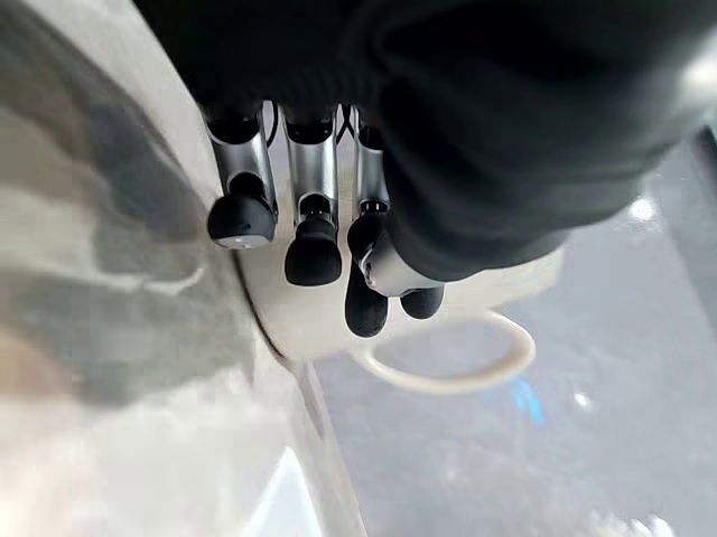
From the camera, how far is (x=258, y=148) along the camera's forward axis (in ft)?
0.40

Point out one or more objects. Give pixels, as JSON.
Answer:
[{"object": "tabletop", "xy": [537, 469]}]

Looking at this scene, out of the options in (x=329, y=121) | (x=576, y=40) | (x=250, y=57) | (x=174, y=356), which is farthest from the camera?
(x=329, y=121)

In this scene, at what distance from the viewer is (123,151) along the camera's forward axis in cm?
10.6

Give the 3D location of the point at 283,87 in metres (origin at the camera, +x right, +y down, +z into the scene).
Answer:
(-0.016, -0.038, 0.066)

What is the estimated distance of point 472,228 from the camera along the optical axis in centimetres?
6.4

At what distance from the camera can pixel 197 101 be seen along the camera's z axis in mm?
76

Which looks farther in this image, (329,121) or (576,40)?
(329,121)

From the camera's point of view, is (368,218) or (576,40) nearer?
(576,40)

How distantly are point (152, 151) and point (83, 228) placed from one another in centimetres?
6.1

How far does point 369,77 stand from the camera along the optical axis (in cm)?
5.7

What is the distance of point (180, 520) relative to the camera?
0.08 m

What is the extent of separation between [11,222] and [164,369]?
0.04 meters

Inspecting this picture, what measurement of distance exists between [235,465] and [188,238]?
82 mm

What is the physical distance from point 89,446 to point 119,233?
5.4 cm

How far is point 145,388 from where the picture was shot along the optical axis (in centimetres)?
8.1

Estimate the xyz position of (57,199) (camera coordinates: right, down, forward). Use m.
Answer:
(-0.065, -0.019, 0.074)

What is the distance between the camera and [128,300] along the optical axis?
0.09 meters
